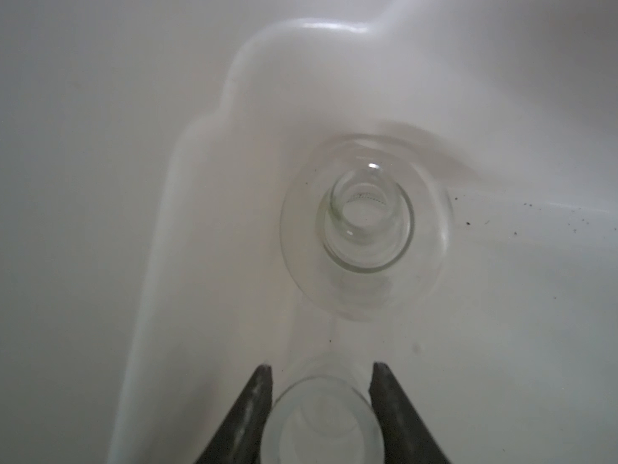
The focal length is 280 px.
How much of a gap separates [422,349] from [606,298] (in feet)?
0.35

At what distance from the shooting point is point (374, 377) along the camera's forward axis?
0.09 meters

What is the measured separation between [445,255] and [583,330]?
0.08 m

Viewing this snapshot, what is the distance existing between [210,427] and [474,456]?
0.15 metres

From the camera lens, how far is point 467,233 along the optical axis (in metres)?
0.16

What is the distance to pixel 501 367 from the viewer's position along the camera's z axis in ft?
0.52

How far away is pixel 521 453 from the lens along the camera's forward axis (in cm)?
15.2

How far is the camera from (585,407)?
0.15 m

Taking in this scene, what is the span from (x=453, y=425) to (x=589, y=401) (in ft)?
0.24

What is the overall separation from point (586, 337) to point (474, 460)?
0.293 feet

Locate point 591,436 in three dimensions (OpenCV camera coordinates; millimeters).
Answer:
(152, 103, 148)

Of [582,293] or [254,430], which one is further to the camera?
[582,293]

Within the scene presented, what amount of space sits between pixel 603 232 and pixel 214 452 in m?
0.21

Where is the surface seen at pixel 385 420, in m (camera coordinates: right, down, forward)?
(0.021, 0.047, 0.077)

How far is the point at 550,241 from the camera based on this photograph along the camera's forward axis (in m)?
0.16

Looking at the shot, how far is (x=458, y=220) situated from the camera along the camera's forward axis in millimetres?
165

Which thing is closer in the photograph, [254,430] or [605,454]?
[254,430]

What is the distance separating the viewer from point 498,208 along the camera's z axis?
161 millimetres

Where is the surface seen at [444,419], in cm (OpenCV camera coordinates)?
(7.7, 9.8, 15.9)

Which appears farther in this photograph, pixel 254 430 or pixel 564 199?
pixel 564 199

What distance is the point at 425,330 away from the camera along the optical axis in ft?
0.54
